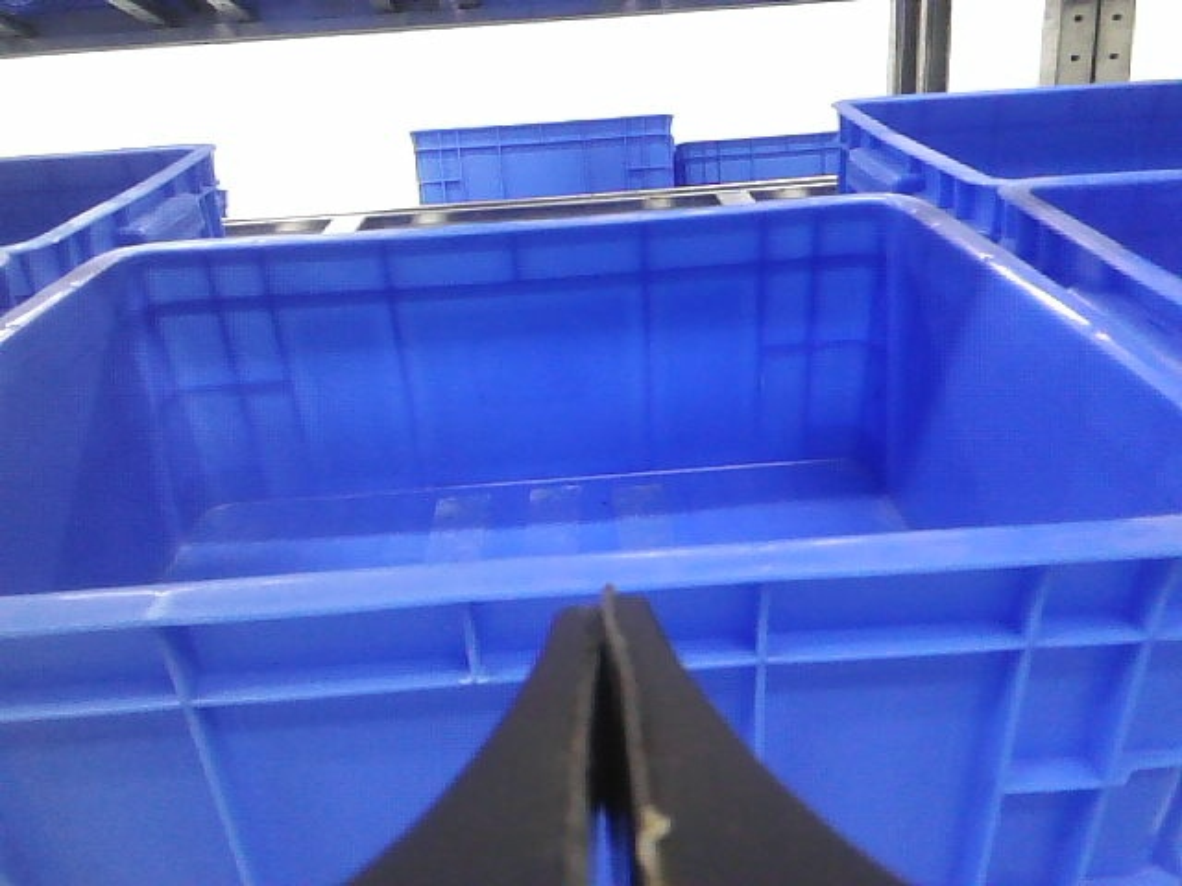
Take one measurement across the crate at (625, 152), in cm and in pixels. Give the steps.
True span ≈ 39.6 cm
Edge pixels: (416, 168), (672, 151)
Apparent span = √((672 − 416)² + (168 − 151)²) = 257 px
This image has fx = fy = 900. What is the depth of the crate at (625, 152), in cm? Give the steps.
Depth = focal length × true span ÷ apparent span = 900 × 39.6 ÷ 257 = 138.7 cm
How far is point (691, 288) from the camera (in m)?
0.492
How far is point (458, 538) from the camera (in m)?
0.495
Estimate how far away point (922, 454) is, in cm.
45.3
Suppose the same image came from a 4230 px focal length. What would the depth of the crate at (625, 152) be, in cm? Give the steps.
Depth = focal length × true span ÷ apparent span = 4230 × 39.6 ÷ 257 = 651.8 cm
